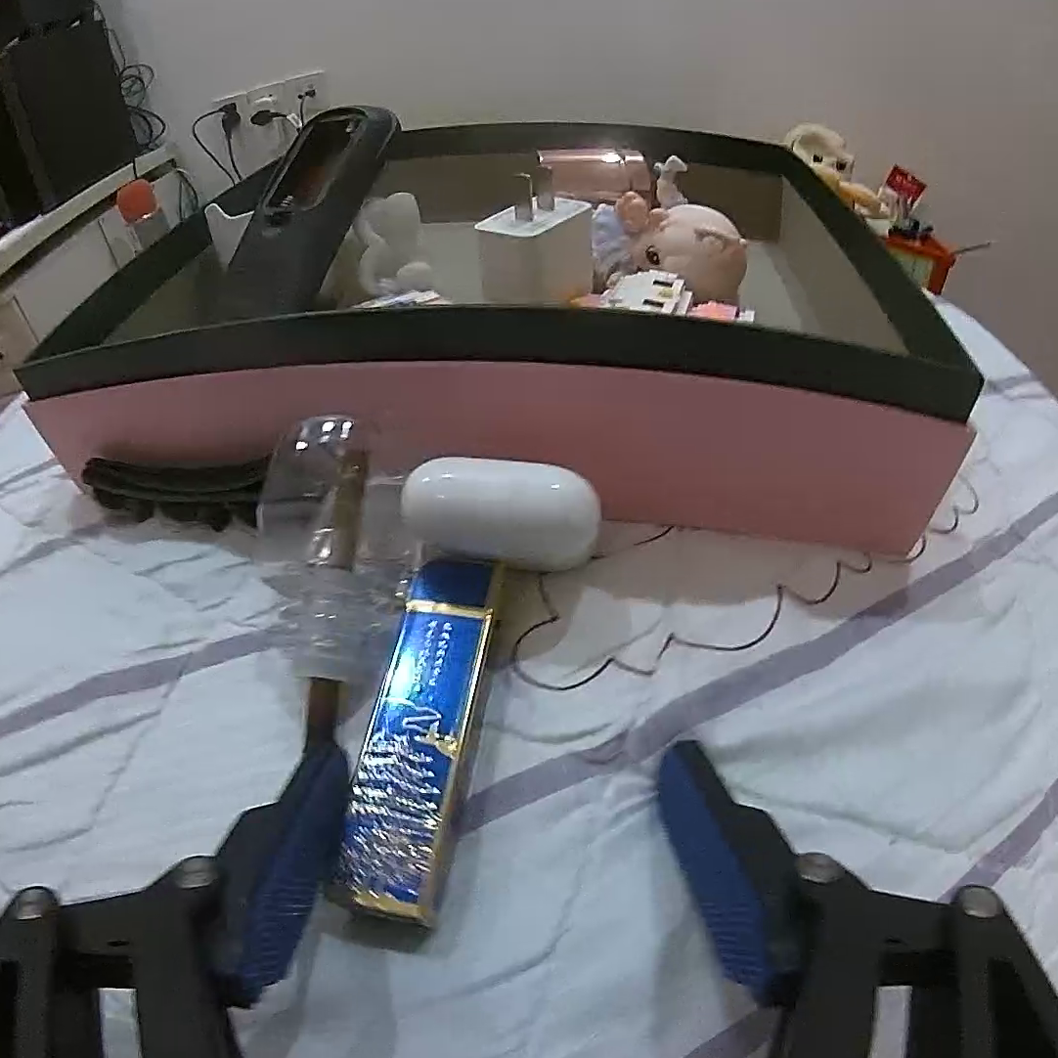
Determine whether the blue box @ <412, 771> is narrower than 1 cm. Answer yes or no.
no

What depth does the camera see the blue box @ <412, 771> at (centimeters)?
approx. 10.8 cm

